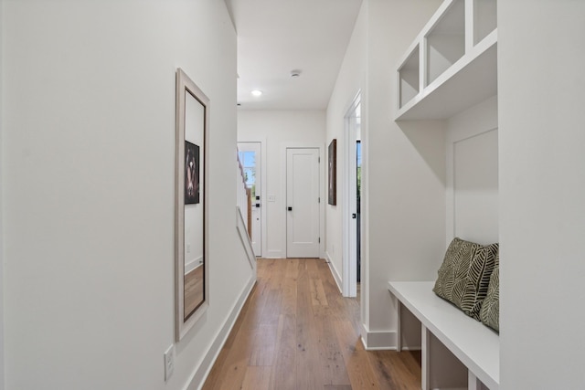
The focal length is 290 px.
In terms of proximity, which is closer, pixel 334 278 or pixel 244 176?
pixel 334 278

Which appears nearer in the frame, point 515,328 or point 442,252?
point 515,328

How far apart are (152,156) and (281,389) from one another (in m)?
1.39

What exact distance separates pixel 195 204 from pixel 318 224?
11.8ft

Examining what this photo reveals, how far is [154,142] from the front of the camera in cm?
113

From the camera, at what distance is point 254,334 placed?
7.32 ft

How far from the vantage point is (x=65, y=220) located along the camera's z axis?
27.5 inches

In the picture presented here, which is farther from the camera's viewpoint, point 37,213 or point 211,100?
point 211,100

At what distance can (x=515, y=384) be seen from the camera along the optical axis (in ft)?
2.48

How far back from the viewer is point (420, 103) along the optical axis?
1.67m

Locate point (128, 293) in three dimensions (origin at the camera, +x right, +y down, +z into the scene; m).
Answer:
(-0.54, 0.32, 0.95)

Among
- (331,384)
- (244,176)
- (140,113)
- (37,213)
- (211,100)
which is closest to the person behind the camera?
(37,213)

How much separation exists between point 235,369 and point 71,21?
1.85 metres

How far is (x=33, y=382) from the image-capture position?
619 mm

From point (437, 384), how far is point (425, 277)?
67 centimetres

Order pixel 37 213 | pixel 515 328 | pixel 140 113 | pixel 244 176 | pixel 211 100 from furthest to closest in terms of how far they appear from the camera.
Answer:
pixel 244 176 → pixel 211 100 → pixel 140 113 → pixel 515 328 → pixel 37 213

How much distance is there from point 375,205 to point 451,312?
0.78 m

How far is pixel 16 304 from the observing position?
583 mm

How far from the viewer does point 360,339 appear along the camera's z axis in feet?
7.07

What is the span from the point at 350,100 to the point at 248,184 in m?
2.74

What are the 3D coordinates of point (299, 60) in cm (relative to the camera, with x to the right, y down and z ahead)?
(8, -148, 321)

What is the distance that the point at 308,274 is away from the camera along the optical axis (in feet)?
13.1

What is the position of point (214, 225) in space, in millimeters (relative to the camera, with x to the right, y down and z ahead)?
(-527, 203, 1959)
